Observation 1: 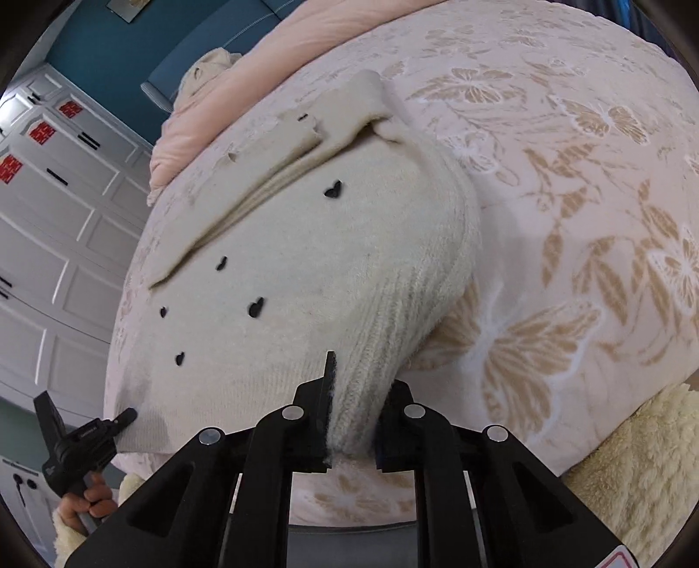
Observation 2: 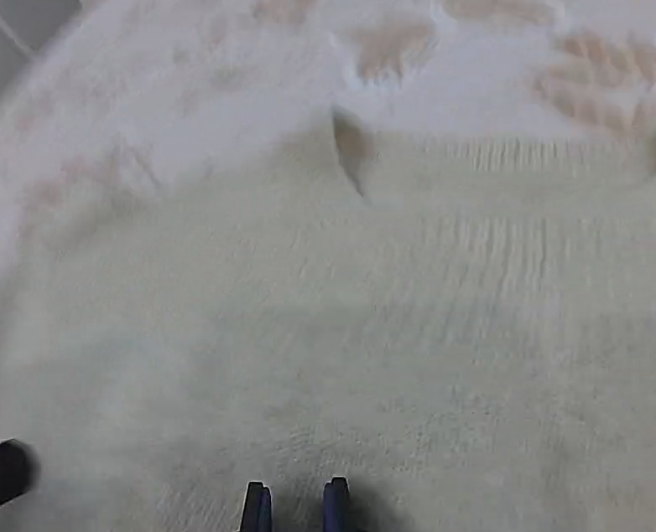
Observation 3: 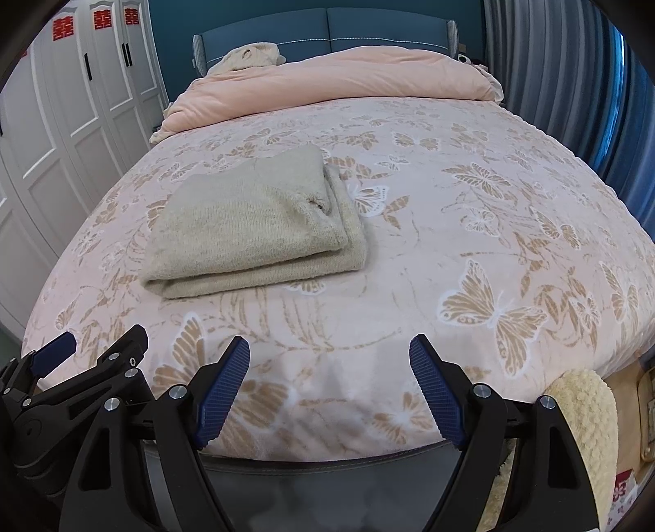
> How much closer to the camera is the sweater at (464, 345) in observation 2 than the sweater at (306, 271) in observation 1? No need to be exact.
70 mm.
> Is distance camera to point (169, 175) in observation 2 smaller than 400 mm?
Yes.
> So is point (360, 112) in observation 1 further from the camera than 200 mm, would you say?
Yes.
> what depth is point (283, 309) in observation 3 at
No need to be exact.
About 244 mm.
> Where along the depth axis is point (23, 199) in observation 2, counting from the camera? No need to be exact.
About 371 mm.
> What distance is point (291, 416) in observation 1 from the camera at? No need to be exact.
About 76 mm.
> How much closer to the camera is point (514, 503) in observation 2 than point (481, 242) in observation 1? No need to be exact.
51 mm.
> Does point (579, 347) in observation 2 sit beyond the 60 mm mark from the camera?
Yes.
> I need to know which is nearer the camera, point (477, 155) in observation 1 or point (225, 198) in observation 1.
Point (477, 155) in observation 1.
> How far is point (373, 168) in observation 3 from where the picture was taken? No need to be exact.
About 424 mm.
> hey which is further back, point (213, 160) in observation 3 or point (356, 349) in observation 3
Point (213, 160) in observation 3.
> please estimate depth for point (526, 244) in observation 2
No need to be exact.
About 156 mm.
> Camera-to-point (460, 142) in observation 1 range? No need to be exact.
About 203 mm.
